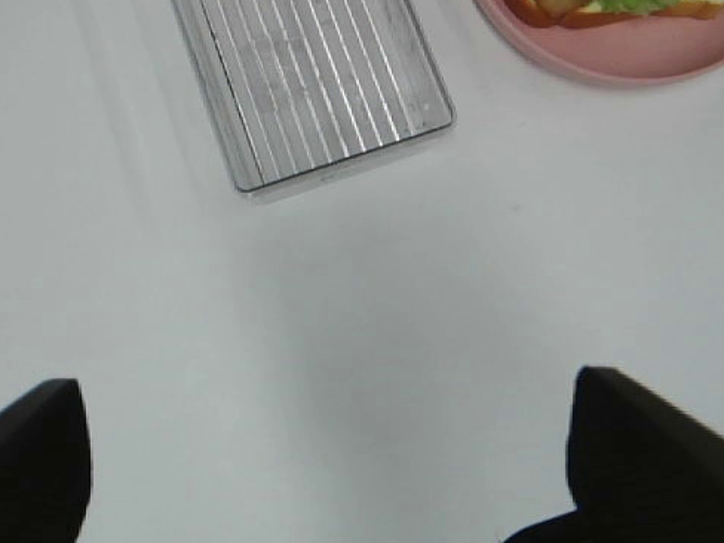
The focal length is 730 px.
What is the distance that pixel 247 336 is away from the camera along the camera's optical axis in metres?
0.437

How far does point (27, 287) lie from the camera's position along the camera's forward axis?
1.432 feet

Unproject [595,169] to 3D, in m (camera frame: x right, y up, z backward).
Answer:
(0.144, 0.063, -0.461)

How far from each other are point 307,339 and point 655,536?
34.6 cm

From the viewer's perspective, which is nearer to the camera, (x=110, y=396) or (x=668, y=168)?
(x=110, y=396)

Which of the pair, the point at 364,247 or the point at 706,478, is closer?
the point at 706,478

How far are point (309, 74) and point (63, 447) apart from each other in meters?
0.387

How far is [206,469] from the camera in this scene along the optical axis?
0.423 meters

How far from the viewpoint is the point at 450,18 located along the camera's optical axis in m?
0.474

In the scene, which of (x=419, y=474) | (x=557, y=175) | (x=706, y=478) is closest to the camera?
(x=706, y=478)

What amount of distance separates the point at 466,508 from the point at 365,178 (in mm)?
201

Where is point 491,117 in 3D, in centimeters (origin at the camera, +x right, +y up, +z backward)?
(8.2, 9.7, -46.4)

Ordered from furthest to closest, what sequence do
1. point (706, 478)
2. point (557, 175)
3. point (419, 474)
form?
point (557, 175)
point (419, 474)
point (706, 478)

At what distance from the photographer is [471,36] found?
1.549ft

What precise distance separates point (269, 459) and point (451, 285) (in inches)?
5.81

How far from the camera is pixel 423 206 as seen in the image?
45.4 cm

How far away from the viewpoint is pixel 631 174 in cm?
46.1

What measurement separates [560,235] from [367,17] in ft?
0.610

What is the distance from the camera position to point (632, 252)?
1.486 feet

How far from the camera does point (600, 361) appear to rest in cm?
44.2

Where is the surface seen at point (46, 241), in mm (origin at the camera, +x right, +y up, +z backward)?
(-193, 19, -441)

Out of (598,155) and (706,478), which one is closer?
(706,478)

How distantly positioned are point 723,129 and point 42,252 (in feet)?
1.401
